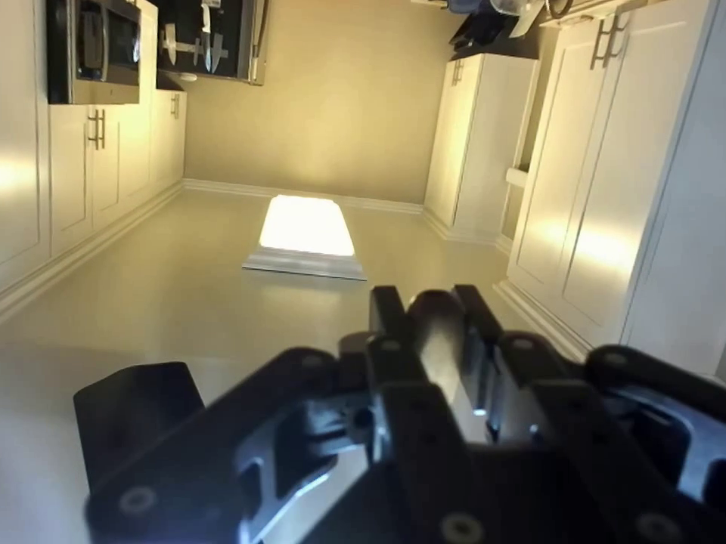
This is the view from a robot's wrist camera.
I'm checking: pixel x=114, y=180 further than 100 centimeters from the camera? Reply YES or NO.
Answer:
YES
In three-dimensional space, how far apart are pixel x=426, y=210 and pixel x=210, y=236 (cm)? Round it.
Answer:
around 191 centimeters
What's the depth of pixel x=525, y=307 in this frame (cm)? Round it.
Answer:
around 236 centimeters
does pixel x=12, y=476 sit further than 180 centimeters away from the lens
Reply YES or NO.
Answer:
NO
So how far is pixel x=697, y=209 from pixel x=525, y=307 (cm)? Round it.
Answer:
around 85 centimeters
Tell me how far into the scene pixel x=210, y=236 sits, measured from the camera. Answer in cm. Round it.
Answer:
around 284 centimeters
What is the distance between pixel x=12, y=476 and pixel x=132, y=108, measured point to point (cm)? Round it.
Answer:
around 206 centimeters
